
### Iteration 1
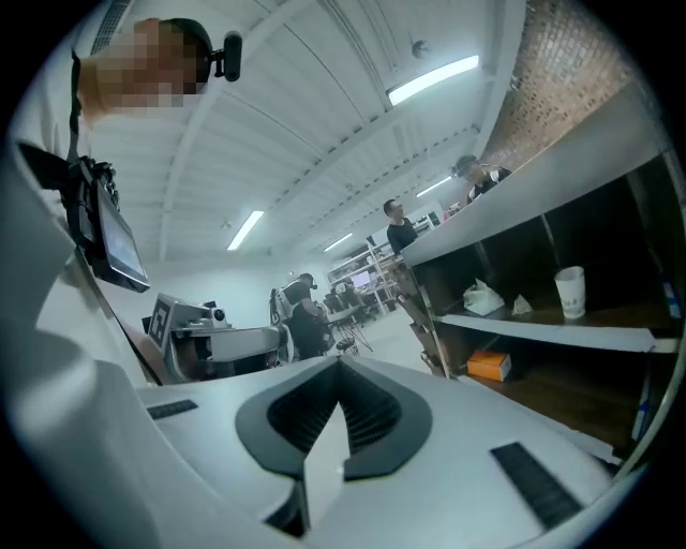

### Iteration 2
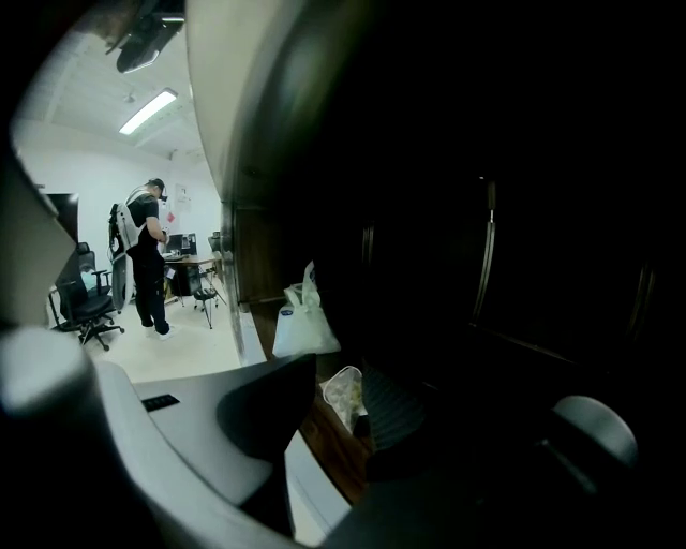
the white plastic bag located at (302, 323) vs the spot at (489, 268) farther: spot at (489, 268)
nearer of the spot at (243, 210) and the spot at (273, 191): spot at (273, 191)
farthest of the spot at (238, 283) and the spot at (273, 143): spot at (238, 283)
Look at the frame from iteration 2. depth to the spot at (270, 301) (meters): 0.37
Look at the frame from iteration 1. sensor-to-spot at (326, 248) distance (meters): 4.78
